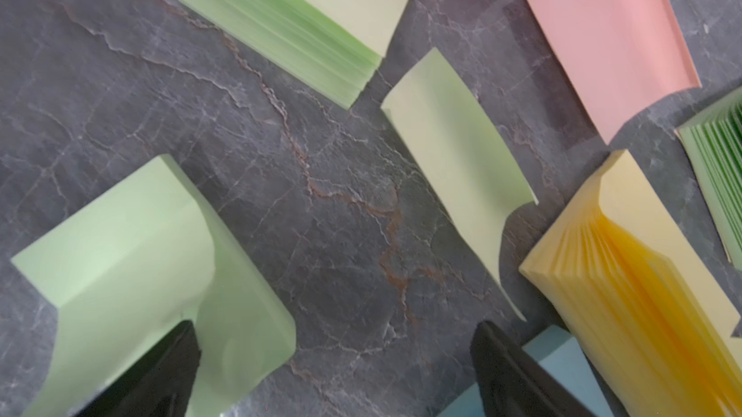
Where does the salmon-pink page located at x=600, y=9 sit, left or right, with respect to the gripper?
right
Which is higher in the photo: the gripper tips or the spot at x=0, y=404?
the gripper tips
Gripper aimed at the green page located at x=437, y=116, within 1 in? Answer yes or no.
no
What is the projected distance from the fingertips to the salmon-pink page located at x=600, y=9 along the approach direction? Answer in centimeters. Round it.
12
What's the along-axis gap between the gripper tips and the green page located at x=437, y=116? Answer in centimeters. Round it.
7
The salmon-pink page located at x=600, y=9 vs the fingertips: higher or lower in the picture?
higher
